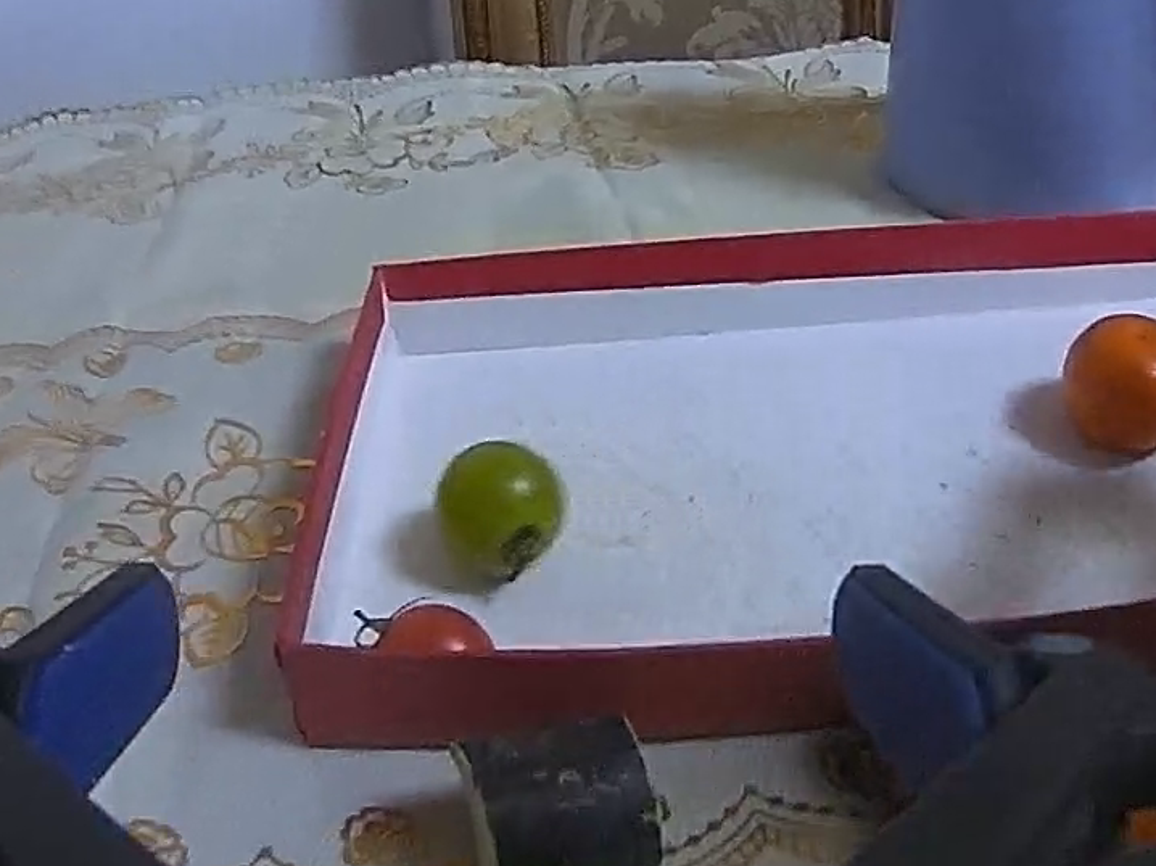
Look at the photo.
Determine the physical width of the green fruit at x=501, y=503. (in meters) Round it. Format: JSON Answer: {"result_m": 0.03}
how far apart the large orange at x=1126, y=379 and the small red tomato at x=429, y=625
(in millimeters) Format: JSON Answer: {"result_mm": 211}
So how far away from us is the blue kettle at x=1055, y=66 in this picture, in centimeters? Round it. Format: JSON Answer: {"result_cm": 44}
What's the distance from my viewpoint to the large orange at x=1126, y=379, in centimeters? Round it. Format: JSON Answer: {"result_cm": 32}
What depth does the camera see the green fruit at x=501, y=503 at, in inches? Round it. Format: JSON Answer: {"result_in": 12}
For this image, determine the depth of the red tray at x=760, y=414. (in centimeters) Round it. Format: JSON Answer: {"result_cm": 37}
